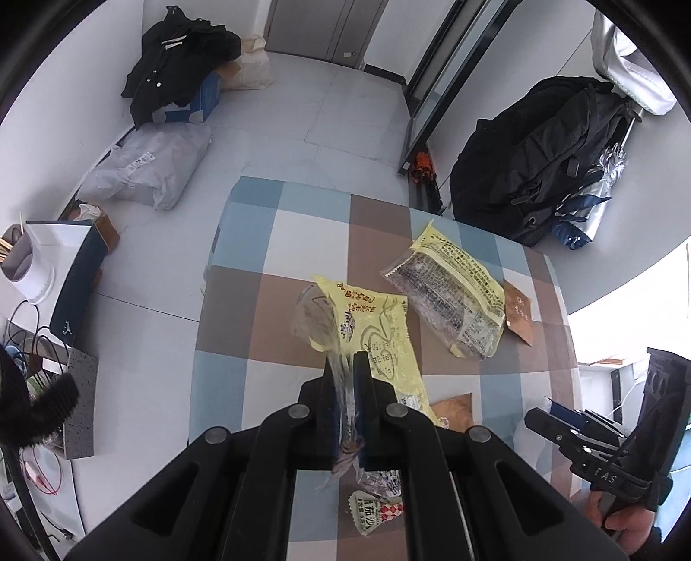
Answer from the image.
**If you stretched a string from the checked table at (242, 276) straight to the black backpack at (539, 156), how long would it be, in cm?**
45.4 cm.

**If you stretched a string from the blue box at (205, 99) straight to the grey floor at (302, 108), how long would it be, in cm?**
48.3 cm.

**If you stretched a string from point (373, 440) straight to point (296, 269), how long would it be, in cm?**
14.7 cm.

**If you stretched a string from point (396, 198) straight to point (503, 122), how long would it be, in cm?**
53.4 cm.

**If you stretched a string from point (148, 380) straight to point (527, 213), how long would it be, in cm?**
83.0 cm.

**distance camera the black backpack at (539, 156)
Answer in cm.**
29.8 cm.

